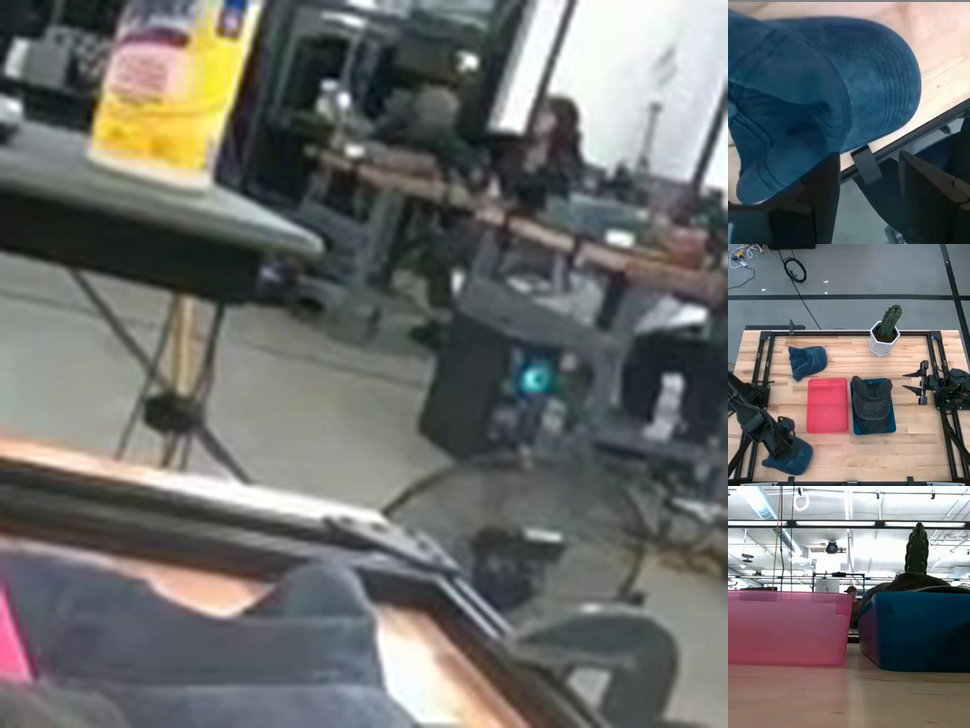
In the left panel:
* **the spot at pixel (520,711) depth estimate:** 72 cm
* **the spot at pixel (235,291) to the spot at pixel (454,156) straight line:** 418 cm
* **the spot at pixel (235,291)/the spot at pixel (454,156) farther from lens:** the spot at pixel (454,156)
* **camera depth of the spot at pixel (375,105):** 530 cm
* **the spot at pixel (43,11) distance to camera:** 141 cm
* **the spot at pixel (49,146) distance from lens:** 122 cm
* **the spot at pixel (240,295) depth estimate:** 115 cm
